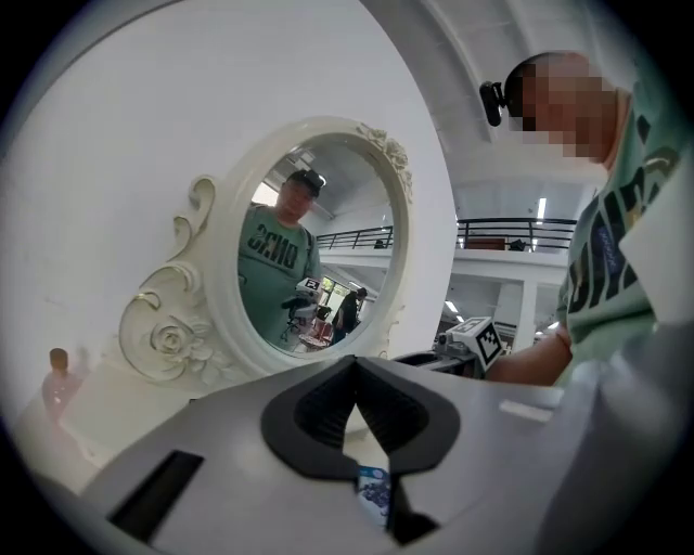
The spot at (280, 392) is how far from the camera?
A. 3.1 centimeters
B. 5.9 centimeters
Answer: B
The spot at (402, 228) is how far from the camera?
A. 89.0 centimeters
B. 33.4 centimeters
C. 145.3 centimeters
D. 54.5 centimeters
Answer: D
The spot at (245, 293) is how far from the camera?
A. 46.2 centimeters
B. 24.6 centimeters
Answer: B
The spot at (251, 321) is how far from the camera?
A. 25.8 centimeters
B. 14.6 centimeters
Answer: A
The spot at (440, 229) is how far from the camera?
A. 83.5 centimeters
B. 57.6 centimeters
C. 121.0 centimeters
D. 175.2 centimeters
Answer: A
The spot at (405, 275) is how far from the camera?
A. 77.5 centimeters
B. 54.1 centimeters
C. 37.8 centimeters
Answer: B
